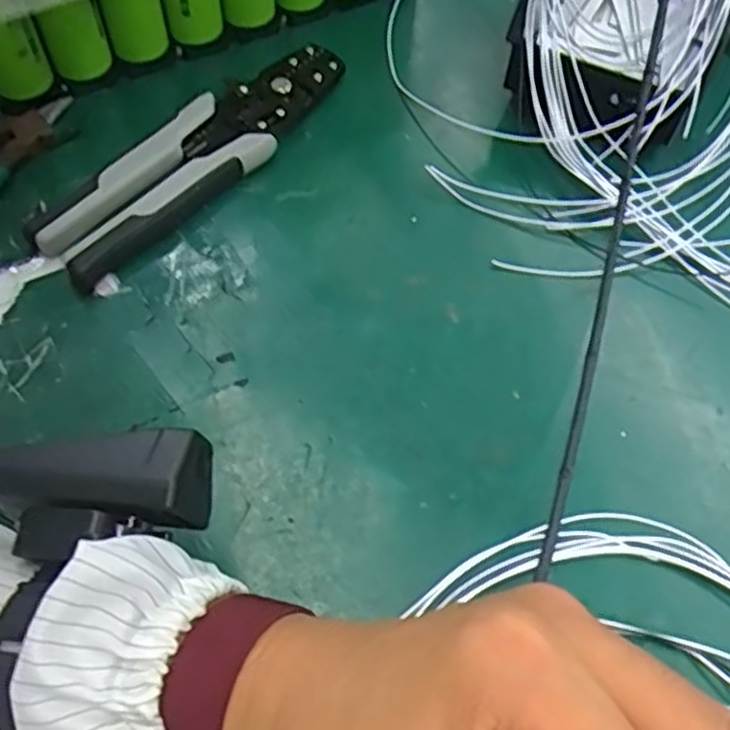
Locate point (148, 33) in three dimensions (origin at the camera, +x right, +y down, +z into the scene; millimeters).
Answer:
(-130, -199, 460)

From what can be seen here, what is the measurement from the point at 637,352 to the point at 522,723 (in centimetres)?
24.6

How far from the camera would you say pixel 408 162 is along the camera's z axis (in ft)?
1.395

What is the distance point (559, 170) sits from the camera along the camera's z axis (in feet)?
1.361

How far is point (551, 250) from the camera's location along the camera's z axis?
0.403m

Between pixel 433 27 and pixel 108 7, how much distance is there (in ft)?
0.737

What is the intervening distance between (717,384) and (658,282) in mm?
59

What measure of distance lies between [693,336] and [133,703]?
29.9cm

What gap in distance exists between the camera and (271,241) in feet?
1.309

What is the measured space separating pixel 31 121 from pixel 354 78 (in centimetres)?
18.5

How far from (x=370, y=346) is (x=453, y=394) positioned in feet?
0.151

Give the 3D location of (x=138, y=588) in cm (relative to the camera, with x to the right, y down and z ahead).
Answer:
(-6.4, 6.3, 21.7)

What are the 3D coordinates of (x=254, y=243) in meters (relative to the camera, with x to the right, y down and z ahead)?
(-0.058, -0.063, 0.398)

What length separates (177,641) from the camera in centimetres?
21.5

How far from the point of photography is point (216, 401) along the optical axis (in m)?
0.351

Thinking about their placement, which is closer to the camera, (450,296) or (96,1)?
(450,296)

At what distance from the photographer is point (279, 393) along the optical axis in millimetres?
355

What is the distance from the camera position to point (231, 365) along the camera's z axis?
1.181 ft

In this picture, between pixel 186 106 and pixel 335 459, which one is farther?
pixel 186 106

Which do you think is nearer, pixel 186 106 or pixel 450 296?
pixel 450 296

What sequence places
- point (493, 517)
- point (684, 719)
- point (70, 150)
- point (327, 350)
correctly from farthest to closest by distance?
point (70, 150), point (327, 350), point (493, 517), point (684, 719)

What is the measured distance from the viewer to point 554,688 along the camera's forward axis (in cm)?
16.0

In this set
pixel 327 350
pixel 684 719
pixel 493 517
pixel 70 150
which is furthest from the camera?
pixel 70 150
